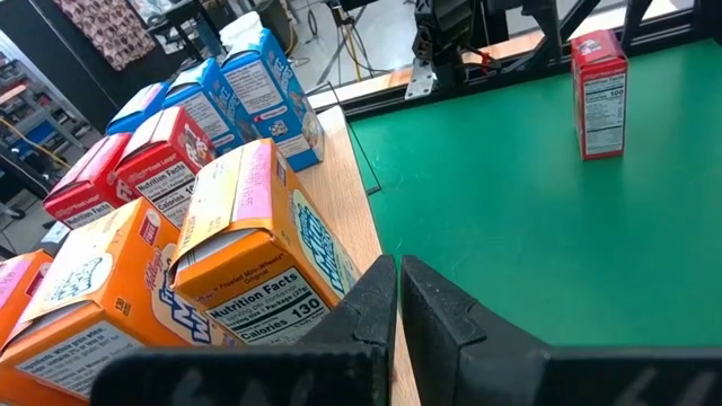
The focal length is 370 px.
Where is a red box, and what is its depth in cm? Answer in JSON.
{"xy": [598, 54], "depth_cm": 36.5}
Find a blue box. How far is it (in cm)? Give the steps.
Location: (256, 69)
Opposite edges: (240, 40), (305, 166)
Apparent size = √((305 - 240)² + (166 - 40)²) = 142 px
Actual size ≈ 12.9 cm
Depth = focal length · actual size / apparent size = 370 · 12.9 / 142 = 33.6 cm
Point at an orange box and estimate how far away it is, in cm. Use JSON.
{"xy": [264, 271], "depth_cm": 12.3}
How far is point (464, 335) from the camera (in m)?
0.061
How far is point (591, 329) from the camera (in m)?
0.307
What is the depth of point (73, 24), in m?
4.666
